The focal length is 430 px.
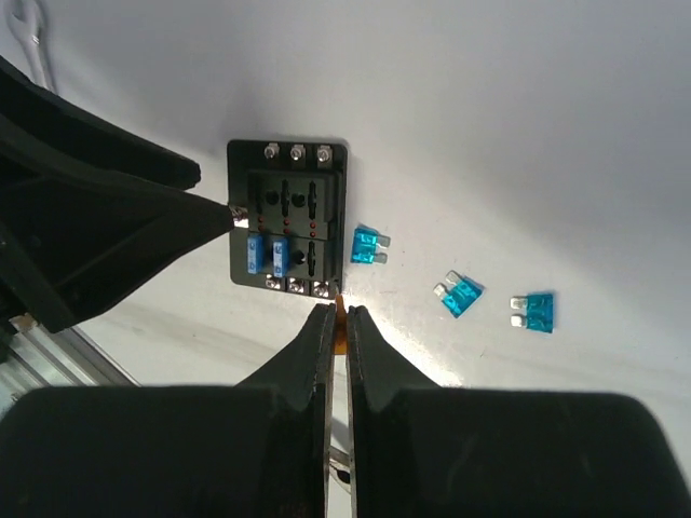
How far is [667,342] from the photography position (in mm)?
191

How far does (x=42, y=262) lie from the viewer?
0.145m

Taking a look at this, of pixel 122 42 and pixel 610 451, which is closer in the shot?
pixel 610 451

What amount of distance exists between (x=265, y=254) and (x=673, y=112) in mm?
192

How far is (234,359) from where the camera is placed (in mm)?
277

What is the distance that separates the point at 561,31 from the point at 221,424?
0.664 feet

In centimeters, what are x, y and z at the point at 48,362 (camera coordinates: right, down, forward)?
(-25.0, 8.3, 34.9)

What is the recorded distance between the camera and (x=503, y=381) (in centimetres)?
22.1

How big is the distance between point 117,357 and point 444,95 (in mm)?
292

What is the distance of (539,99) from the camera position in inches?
7.17

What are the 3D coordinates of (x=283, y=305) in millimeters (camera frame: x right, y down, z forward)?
(-39, 26, 253)

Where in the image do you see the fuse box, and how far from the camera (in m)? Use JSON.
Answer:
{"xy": [286, 227], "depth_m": 0.216}

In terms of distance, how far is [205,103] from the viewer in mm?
235

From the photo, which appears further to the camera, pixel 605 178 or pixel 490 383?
pixel 490 383

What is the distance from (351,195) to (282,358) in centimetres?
14.1

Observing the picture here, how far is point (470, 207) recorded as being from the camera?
203 millimetres

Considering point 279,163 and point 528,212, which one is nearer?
point 528,212

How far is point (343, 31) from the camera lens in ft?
0.659
